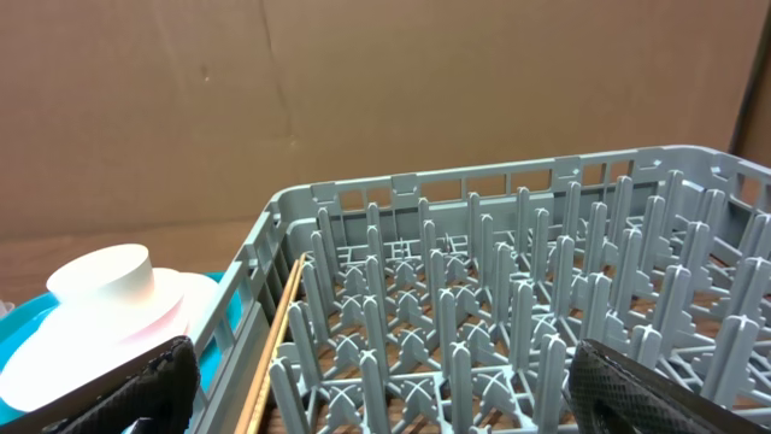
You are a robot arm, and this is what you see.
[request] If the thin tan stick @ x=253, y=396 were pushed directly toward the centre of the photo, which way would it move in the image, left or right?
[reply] right
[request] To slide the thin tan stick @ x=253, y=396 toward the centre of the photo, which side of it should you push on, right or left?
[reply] left
